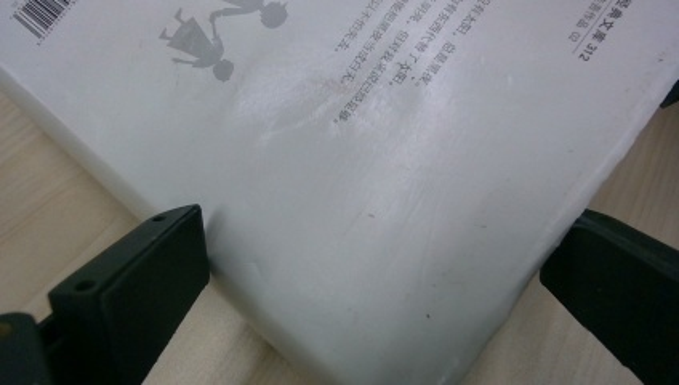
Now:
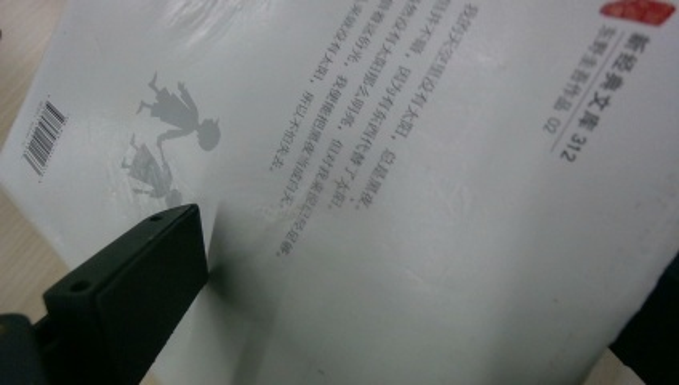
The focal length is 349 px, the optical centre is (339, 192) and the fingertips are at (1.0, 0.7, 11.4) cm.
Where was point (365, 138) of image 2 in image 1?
[430, 32]
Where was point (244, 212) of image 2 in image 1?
[302, 83]
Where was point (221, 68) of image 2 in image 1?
out of view
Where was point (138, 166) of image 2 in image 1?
[182, 38]
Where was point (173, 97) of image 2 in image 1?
out of view
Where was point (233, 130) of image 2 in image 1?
[300, 14]
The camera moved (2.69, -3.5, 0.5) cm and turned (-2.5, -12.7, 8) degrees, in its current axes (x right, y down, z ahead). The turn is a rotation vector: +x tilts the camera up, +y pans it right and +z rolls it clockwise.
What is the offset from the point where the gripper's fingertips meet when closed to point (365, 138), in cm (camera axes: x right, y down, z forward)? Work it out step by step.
Match in image 1: (430, 32)
Lens distortion: small
Without the rotation = (430, 32) rotated by (2.5, 12.7, -8) degrees = (494, -19)
Parallax in y = -19 − 138 = -157 px
Pixels from centre = -19 − 192 = -211 px
Depth = (focal length × move down − pixels from centre × move ahead) ÷ parallax = (349 × (-3.5) − (-211) × 0.5) ÷ (-157) = (-1221.5 − (-105.5)) ÷ (-157) = -1116 ÷ (-157) = 7.1 cm
Right of the camera = (x − centre x) × depth ÷ focal length = (365 − 339) × 7.1 ÷ 349 = 0.5 cm
Down from the camera = (y − centre y) × depth ÷ focal length = (138 − 192) × 7.1 ÷ 349 = -1.1 cm
From the fingertips = (right, down, depth) − fingertips = (0.5, -1.1, 7.1) − (1.0, 0.7, 11.4) = (-0.5, -1.8, -4.3) cm
Would the fingertips close on that exact spot? no
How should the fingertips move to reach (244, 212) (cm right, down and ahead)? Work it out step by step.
Match in image 1: (302, 83)
Lens distortion: small
Without the rotation = (302, 83) rotated by (2.5, 12.7, -8) degrees = (363, 67)
Parallax in y = 67 − 212 = -145 px
Pixels from centre = 67 − 192 = -125 px
Depth = (focal length × move down − pixels from centre × move ahead) ÷ parallax = (349 × (-3.5) − (-125) × 0.5) ÷ (-145) = (-1221.5 − (-62.5)) ÷ (-145) = -1159 ÷ (-145) = 8.0 cm
Right of the camera = (x − centre x) × depth ÷ focal length = (244 − 339) × 8.0 ÷ 349 = -2.2 cm
Down from the camera = (y − centre y) × depth ÷ focal length = (212 − 192) × 8.0 ÷ 349 = 0.5 cm
From the fingertips = (right, down, depth) − fingertips = (-2.2, 0.5, 8.0) − (1.0, 0.7, 11.4) = (-3.2, -0.2, -3.4) cm
Would the fingertips close on that exact spot? maybe
